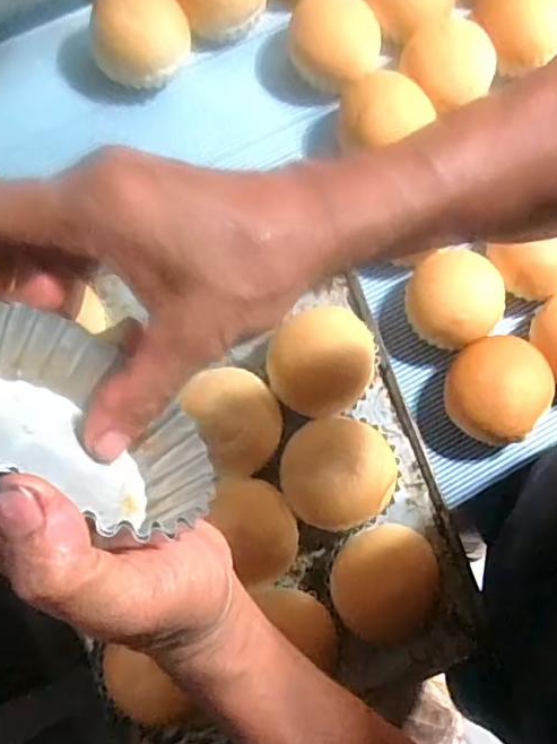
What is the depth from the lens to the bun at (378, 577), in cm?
57.6
